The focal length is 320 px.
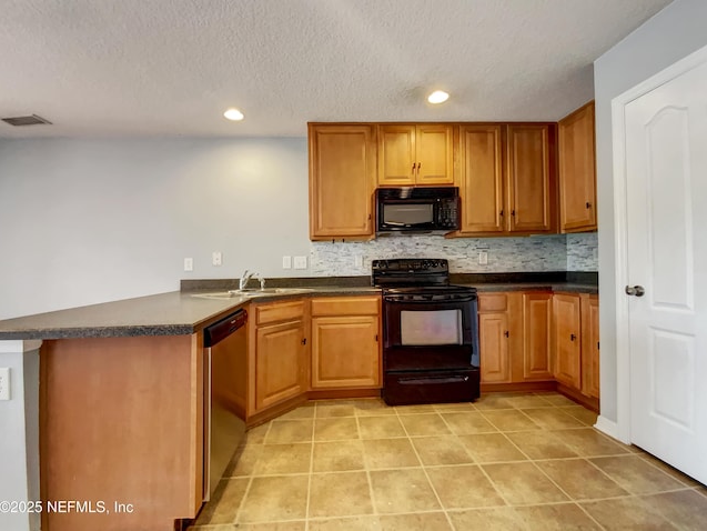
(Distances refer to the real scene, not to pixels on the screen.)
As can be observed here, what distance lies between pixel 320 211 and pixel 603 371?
2.26m

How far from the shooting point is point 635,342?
178 cm

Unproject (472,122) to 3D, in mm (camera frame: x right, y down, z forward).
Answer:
(1024, -1231, 2768)

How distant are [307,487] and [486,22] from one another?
2452 mm

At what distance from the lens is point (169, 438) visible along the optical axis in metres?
1.26

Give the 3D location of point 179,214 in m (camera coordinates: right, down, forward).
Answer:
(-1.60, -0.46, 2.94)

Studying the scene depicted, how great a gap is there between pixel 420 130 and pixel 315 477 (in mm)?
2608

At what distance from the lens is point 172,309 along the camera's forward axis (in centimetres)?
154

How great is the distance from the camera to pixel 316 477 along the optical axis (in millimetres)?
1626

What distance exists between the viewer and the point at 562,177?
271cm

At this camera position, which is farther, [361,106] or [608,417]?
[361,106]

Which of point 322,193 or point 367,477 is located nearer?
point 367,477

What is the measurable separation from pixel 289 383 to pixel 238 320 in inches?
34.7

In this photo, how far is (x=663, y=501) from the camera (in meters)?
1.42

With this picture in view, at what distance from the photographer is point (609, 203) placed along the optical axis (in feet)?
6.28

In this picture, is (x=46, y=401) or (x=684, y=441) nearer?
(x=46, y=401)

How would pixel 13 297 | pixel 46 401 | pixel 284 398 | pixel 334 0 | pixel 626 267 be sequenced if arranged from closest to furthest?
pixel 46 401 → pixel 334 0 → pixel 626 267 → pixel 284 398 → pixel 13 297

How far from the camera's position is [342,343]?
100 inches

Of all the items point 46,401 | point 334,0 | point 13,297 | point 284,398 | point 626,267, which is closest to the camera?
point 46,401

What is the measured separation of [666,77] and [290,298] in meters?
2.47

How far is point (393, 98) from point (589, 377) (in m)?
2.43

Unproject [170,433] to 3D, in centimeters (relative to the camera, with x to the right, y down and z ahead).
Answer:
(-72, 66, 126)

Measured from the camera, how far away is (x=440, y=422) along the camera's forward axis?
2.19 m
